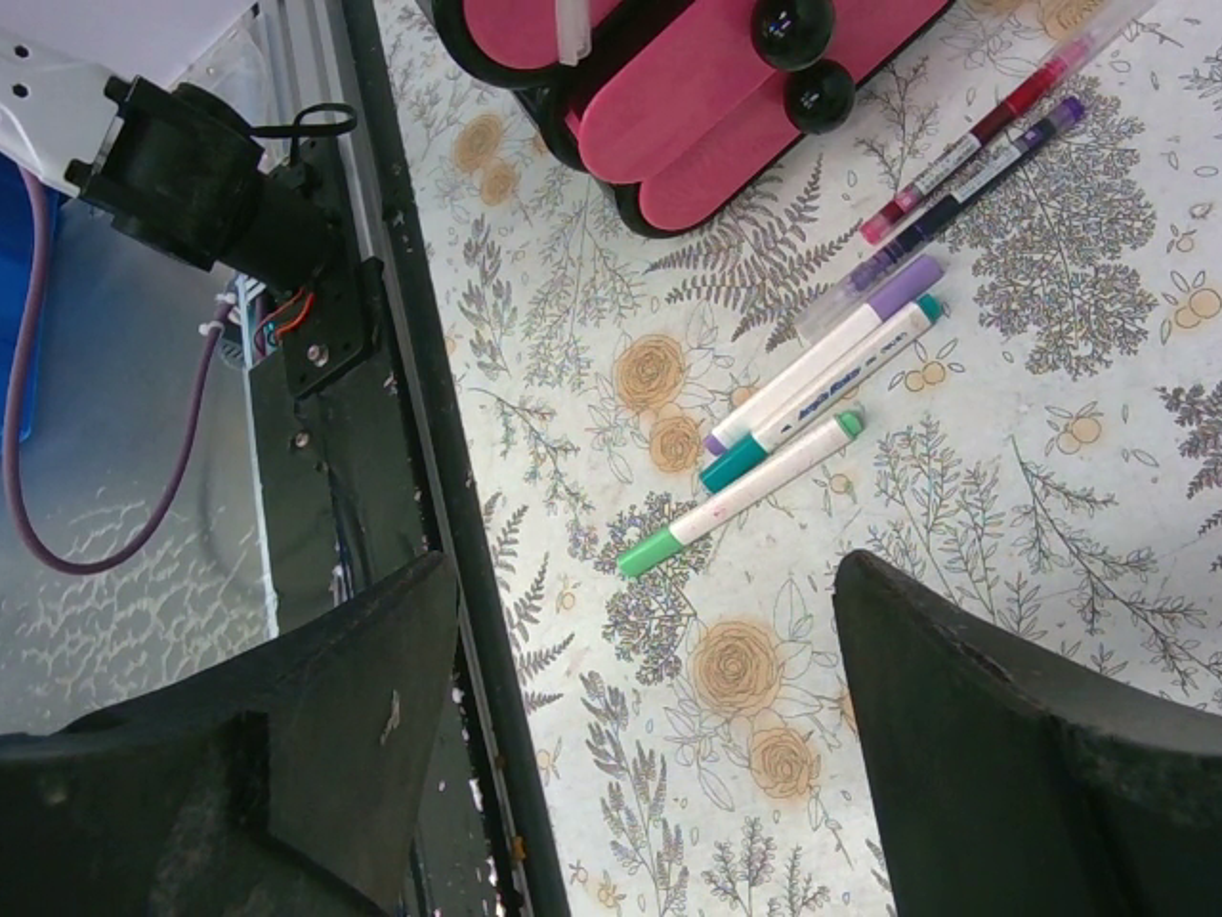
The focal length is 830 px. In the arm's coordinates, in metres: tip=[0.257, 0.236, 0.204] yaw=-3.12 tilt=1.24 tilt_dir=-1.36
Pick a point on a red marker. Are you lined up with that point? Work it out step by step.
Red marker: at (1032, 90)
Where the gripper would land, going straight down: (902, 654)
Gap right in the image ≈ 0.078 m
Gap up in the image ≈ 0.222 m
Image right, in the arm's axes = (cos(yaw), sin(yaw)) = (cos(-3.12), sin(-3.12)) = (-1.000, -0.022)
Image up, in the arm's axes = (-sin(yaw), cos(yaw)) = (0.022, -1.000)
Move = gap right * image right + gap up * image up = 0.078 * (-1.000, -0.022) + 0.222 * (0.022, -1.000) = (-0.073, -0.224) m
New position = tip + move = (0.257, 0.236) + (-0.073, -0.224) = (0.184, 0.012) m
Length of the move = sqrt((-0.073)^2 + (-0.224)^2) = 0.236 m
Lined up (within 0.02 m)? 0.236 >= 0.02, so no
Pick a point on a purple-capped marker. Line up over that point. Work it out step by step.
Purple-capped marker: at (907, 285)
Where the gripper would land, going straight down: (902, 654)
Gap right in the image ≈ 0.019 m
Gap up in the image ≈ 0.149 m
Image right, in the arm's axes = (cos(yaw), sin(yaw)) = (cos(-3.12), sin(-3.12)) = (-1.000, -0.022)
Image up, in the arm's axes = (-sin(yaw), cos(yaw)) = (0.022, -1.000)
Move = gap right * image right + gap up * image up = 0.019 * (-1.000, -0.022) + 0.149 * (0.022, -1.000) = (-0.016, -0.149) m
New position = tip + move = (0.257, 0.236) + (-0.016, -0.149) = (0.241, 0.087) m
Length of the move = sqrt((-0.016)^2 + (-0.149)^2) = 0.150 m
Lined up before moving (within 0.02 m)? 0.150 >= 0.02, so no
